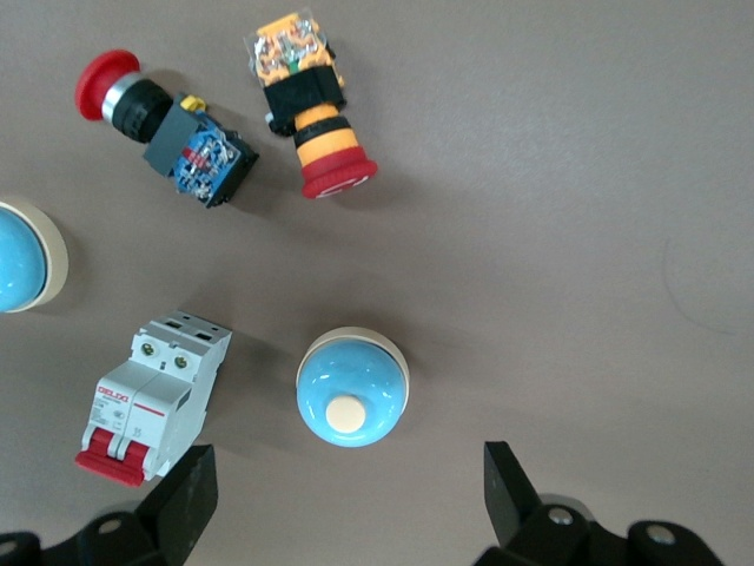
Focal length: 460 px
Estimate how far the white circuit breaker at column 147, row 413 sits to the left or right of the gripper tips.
Just about 9.5 centimeters left.

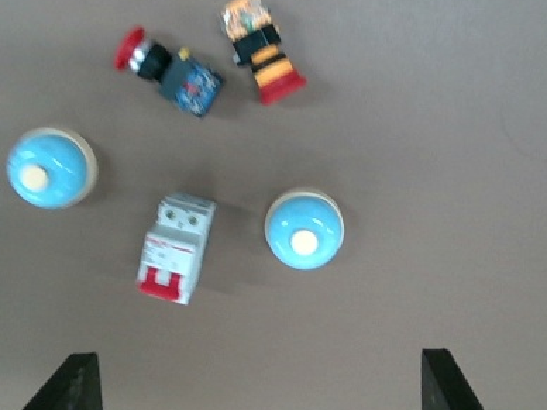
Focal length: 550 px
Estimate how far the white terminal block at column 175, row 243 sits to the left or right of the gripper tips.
Just about 7.4 centimeters left.

